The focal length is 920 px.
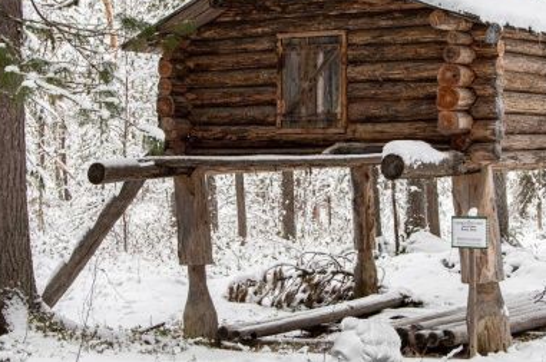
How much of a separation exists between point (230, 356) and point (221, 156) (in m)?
2.85

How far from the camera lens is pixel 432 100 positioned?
1082 cm

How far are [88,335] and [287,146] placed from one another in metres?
3.44

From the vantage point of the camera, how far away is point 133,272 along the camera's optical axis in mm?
18626

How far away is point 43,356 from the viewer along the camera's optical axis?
9.05 m

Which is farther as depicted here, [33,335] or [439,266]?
[439,266]

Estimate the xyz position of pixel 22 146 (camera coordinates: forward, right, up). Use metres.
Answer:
(10.17, -2.74, 0.38)

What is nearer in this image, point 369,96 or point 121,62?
point 369,96

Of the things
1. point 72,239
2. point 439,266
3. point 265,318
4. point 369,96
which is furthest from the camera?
point 72,239

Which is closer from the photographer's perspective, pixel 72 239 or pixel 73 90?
pixel 73 90

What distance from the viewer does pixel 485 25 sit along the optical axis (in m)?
10.4

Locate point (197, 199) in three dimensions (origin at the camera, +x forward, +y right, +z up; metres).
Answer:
(12.82, -1.05, -0.26)

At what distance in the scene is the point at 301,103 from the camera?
1170 cm

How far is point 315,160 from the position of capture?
10.8m

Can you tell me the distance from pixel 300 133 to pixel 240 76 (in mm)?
1288

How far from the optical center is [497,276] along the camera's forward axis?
1090 centimetres

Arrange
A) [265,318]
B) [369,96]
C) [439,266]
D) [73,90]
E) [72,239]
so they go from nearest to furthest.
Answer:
[73,90] < [369,96] < [265,318] < [439,266] < [72,239]

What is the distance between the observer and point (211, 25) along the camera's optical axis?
41.5 feet

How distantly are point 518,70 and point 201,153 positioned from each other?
4425mm

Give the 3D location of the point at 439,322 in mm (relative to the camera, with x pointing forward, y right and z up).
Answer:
(11932, 2142, -1827)

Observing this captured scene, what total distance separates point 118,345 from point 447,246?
9954 millimetres

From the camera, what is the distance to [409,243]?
1938cm

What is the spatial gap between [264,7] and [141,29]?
2.46 metres
